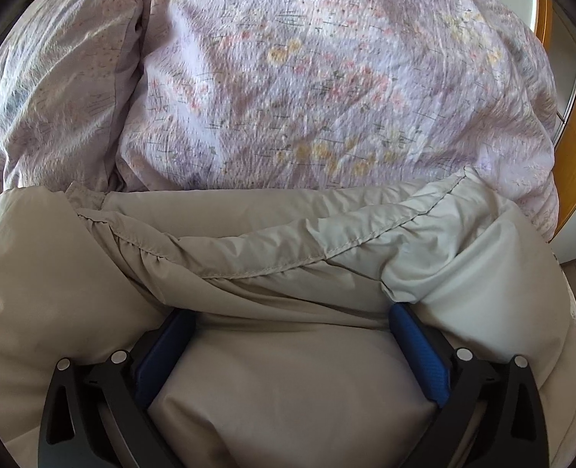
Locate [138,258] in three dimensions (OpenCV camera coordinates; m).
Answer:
(-0.073, 0.011, 0.097)

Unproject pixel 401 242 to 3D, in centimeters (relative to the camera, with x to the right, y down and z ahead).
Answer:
(5.2, 0.4, 10.0)

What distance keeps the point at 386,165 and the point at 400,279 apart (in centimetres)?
7.9

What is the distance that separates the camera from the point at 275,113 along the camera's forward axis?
4.92 inches

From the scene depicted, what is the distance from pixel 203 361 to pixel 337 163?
13.3cm

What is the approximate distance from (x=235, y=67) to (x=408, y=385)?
184 mm

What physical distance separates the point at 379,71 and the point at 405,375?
158 mm

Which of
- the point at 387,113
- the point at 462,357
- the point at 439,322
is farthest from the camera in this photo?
the point at 387,113

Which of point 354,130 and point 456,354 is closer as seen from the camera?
point 456,354

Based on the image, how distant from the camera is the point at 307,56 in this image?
107 mm

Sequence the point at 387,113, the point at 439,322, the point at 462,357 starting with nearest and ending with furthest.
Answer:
the point at 462,357 < the point at 439,322 < the point at 387,113

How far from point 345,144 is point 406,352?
0.121 meters

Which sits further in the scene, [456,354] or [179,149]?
[179,149]

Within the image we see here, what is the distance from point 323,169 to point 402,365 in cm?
11.9

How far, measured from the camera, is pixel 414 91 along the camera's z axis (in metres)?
0.107

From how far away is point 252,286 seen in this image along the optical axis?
102mm

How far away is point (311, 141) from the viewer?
134mm

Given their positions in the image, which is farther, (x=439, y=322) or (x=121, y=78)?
(x=121, y=78)

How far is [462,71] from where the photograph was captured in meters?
0.092

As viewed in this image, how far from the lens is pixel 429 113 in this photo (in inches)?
4.45

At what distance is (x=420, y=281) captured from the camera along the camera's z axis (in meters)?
0.096

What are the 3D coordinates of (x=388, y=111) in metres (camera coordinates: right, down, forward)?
(0.061, -0.075, 0.120)

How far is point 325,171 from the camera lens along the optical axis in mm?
143
